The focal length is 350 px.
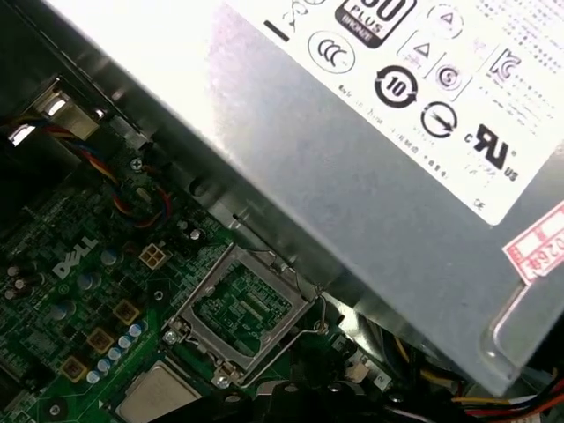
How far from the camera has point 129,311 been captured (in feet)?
0.579

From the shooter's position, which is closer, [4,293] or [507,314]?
[507,314]

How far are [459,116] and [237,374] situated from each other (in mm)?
169

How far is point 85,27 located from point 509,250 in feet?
0.235

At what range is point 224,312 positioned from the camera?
0.612 feet

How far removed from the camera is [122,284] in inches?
7.22

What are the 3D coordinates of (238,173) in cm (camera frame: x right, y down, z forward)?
(-0.6, -0.6, 5.1)

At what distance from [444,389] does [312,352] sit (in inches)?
2.70

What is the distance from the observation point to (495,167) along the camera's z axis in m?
0.053

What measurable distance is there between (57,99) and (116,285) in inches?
3.74

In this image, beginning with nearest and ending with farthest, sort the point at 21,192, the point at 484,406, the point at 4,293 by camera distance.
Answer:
the point at 21,192, the point at 484,406, the point at 4,293

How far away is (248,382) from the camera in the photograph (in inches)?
7.18

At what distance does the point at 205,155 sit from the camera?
0.061 m

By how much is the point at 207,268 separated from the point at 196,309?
0.023 meters

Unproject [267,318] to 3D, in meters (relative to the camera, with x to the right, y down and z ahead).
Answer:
(-0.008, 0.056, 0.189)

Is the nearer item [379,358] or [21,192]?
[21,192]

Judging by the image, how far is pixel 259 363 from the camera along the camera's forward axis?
0.184 meters

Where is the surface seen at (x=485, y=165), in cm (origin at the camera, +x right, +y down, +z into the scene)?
(3.1, -0.8, 5.3)

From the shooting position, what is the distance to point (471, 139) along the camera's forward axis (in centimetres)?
5.3

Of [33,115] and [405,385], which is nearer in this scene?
[33,115]

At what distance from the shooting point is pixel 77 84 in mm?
159

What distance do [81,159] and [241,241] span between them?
0.286ft

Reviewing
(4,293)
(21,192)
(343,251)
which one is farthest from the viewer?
(4,293)
